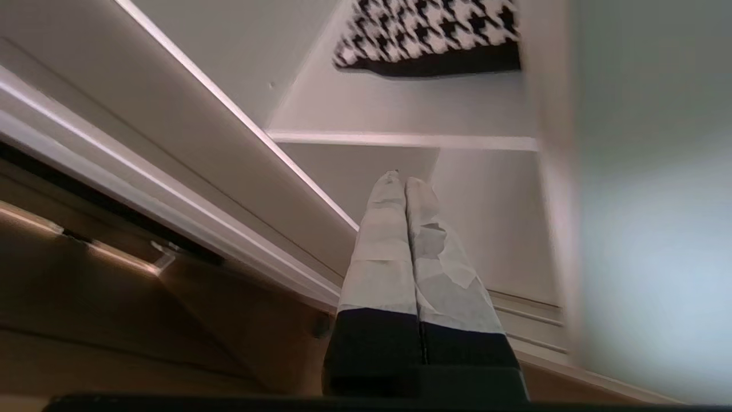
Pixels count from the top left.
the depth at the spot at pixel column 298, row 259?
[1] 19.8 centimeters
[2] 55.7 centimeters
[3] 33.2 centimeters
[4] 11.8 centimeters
2
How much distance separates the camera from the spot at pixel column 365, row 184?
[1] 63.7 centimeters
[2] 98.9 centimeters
1
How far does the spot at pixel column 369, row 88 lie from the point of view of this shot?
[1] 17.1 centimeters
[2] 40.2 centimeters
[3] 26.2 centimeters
2
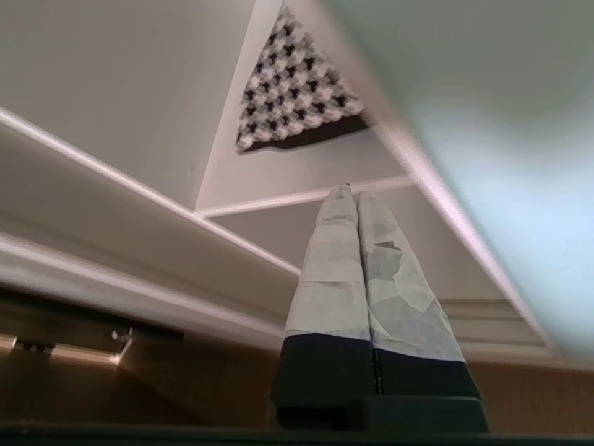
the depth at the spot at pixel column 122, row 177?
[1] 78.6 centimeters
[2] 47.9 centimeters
2
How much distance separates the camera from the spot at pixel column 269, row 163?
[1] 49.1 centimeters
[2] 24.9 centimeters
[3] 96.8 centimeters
1
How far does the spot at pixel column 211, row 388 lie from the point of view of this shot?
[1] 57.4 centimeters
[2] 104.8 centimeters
2
